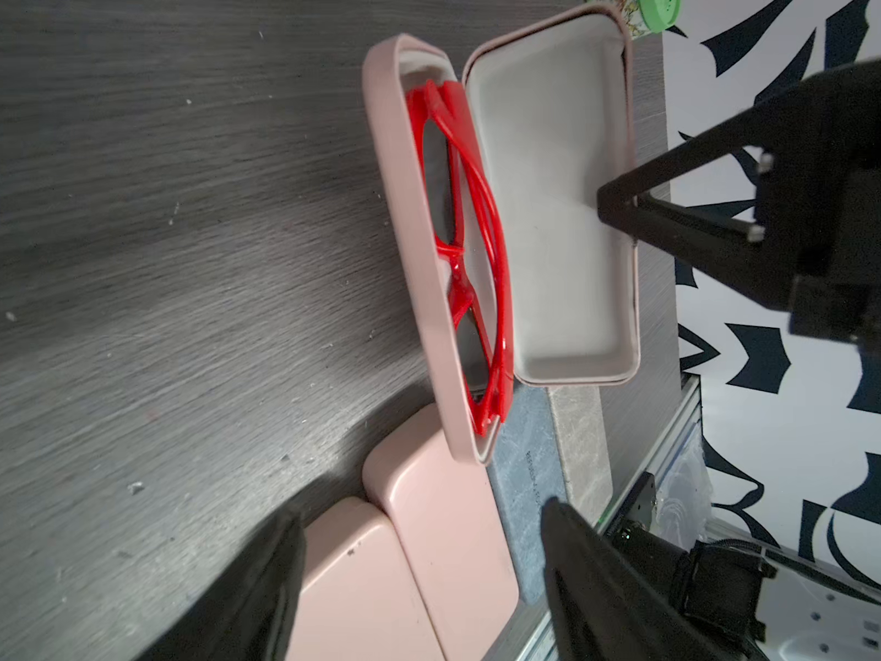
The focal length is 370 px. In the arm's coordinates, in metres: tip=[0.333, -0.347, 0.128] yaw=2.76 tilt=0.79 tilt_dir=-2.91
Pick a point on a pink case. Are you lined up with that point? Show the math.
Pink case: at (432, 492)
Where the gripper would land if it went straight down: (276, 422)
Offset right in the picture: about 0.073 m
Offset up in the picture: about -0.044 m
Picture right, in the arm's axes = (cos(yaw), sin(yaw)) = (cos(2.76), sin(2.76)) = (-0.928, 0.372)
Picture up, in the arm's axes = (-sin(yaw), cos(yaw)) = (-0.372, -0.928)
Move = offset right * picture right + offset up * picture up = 0.073 * (-0.928, 0.372) + (-0.044) * (-0.372, -0.928) = (-0.051, 0.068) m
Target = tip + move = (0.333, -0.347) + (-0.051, 0.068) = (0.282, -0.279) m
Distance to move = sqrt((-0.051)^2 + 0.068^2) = 0.085 m
Lined up (within 0.02 m)? 0.085 >= 0.02, so no
